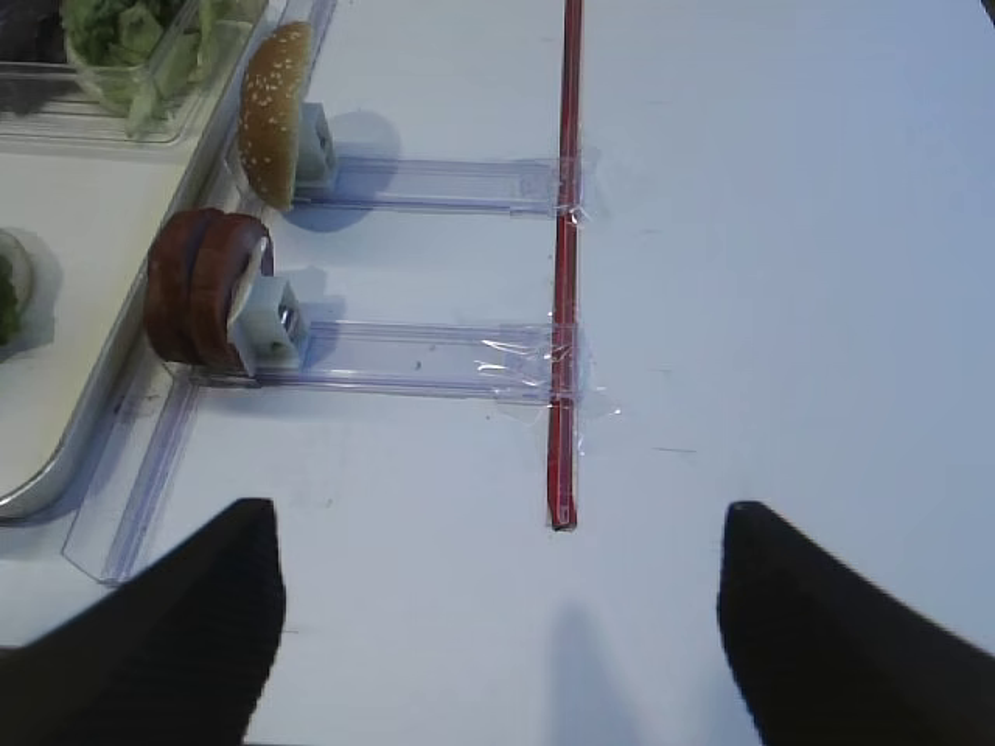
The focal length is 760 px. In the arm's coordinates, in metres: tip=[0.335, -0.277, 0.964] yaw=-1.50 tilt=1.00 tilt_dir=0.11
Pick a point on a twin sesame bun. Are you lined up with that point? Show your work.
Twin sesame bun: pixel (274, 78)
Spot straight below the gripper: (526, 738)
Gap right in the image ≈ -0.101 m
Gap up in the image ≈ 0.246 m
Image right, in the arm's axes = (cos(yaw), sin(yaw)) = (cos(-1.50), sin(-1.50)) = (0.071, -0.997)
Image up, in the arm's axes = (-sin(yaw), cos(yaw)) = (0.997, 0.071)
Move = gap right × image right + gap up × image up = -0.101 × (0.071, -0.997) + 0.246 × (0.997, 0.071) = (0.238, 0.118) m
Goal = tip + move = (0.335, -0.277) + (0.238, 0.118) = (0.573, -0.159) m
Length of the move = √(0.238² + 0.118²) = 0.266 m
Lined up (within 0.02 m)? 0.266 ≥ 0.02, so no
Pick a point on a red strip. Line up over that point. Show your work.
Red strip: pixel (562, 465)
Spot straight below the gripper: (526, 738)
Gap right in the image ≈ 0.017 m
Gap up in the image ≈ 0.101 m
Image right, in the arm's axes = (cos(yaw), sin(yaw)) = (cos(-1.50), sin(-1.50)) = (0.071, -0.997)
Image up, in the arm's axes = (-sin(yaw), cos(yaw)) = (0.997, 0.071)
Move = gap right × image right + gap up × image up = 0.017 × (0.071, -0.997) + 0.101 × (0.997, 0.071) = (0.102, -0.010) m
Goal = tip + move = (0.335, -0.277) + (0.102, -0.010) = (0.437, -0.287) m
Length of the move = √(0.102² + (-0.010)²) = 0.102 m
Lined up before the move (within 0.02 m)? 0.102 ≥ 0.02, so no
